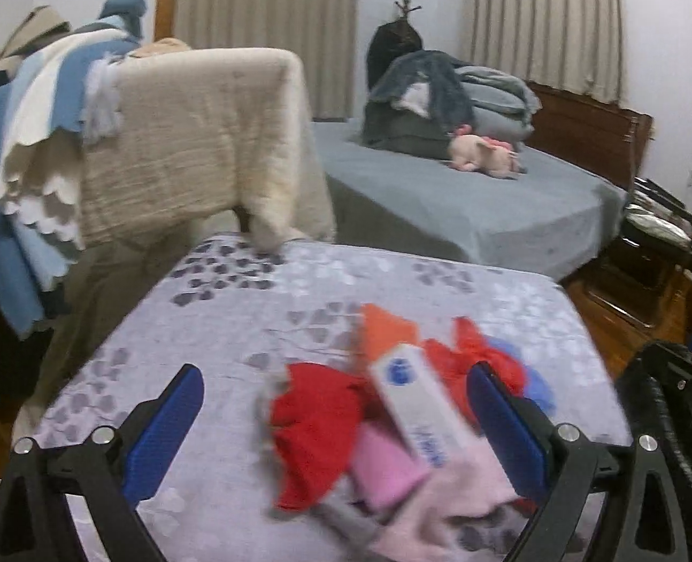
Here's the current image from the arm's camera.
Please give distance of the point at (x=237, y=14) from the point at (x=227, y=496). (in m) Answer: Around 2.55 m.
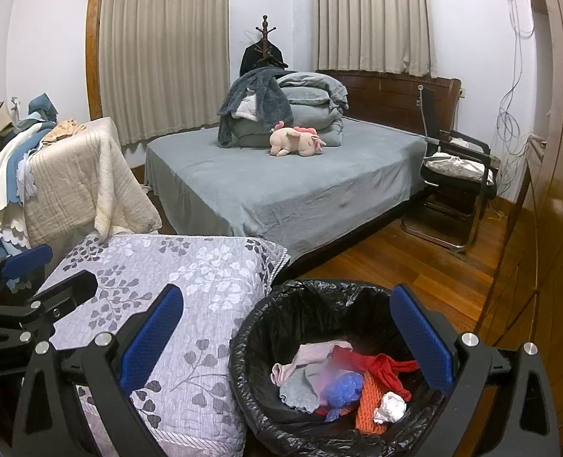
Please give distance of the point at (x=171, y=41) from the point at (x=77, y=212). (in m) Answer: Around 2.29 m.
